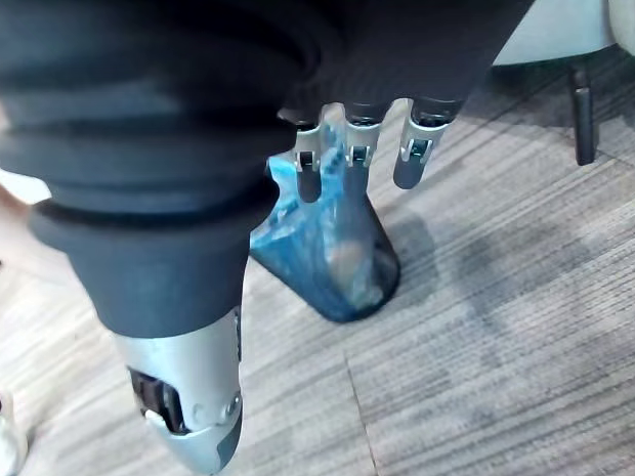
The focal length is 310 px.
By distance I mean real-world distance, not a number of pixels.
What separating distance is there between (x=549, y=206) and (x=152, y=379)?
0.521m

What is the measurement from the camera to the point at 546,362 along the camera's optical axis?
0.326m

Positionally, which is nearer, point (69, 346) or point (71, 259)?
point (71, 259)

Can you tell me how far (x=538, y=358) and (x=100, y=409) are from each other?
0.820 meters

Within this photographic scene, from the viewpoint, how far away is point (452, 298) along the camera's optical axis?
422 mm

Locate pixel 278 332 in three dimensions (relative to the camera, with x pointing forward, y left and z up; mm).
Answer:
(533, 68, -165)

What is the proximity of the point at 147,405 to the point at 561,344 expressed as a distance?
16.10 inches

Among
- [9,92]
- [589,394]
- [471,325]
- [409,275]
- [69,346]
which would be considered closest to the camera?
[9,92]

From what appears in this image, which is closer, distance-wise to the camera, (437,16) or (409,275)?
(437,16)

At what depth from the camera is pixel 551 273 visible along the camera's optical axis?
379 millimetres

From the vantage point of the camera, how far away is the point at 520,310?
371 millimetres

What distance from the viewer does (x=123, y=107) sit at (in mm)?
36

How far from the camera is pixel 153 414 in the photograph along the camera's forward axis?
6.1 centimetres

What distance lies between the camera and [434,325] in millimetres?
410

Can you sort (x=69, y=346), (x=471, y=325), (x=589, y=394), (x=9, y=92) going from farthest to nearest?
(x=69, y=346), (x=471, y=325), (x=589, y=394), (x=9, y=92)

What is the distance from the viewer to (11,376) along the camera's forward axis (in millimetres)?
987

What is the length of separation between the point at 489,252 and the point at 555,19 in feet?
0.959

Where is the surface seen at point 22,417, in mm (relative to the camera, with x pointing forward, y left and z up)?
(791, 804, -488)

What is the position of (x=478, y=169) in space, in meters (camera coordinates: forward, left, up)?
(0.540, -0.278, 0.118)

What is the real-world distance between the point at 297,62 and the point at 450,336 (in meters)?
0.414

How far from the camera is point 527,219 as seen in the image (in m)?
0.438

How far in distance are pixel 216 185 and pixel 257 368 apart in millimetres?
521

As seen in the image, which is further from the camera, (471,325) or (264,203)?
(471,325)
